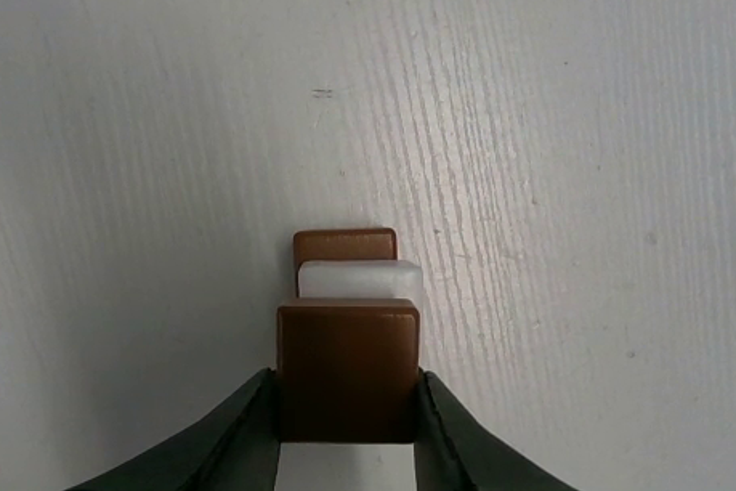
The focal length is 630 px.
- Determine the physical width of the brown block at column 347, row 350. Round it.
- It measures about 3 centimetres.
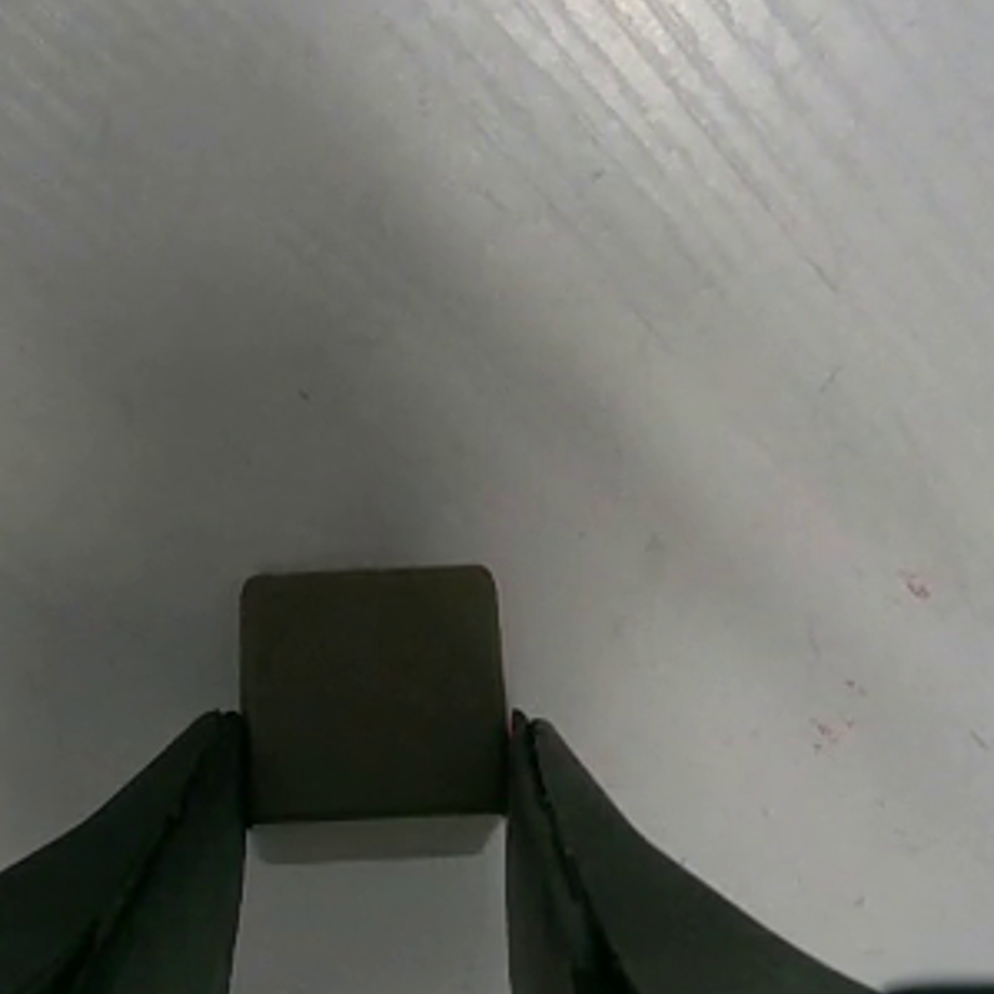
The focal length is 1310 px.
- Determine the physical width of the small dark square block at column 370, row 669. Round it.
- It measures about 3 centimetres.
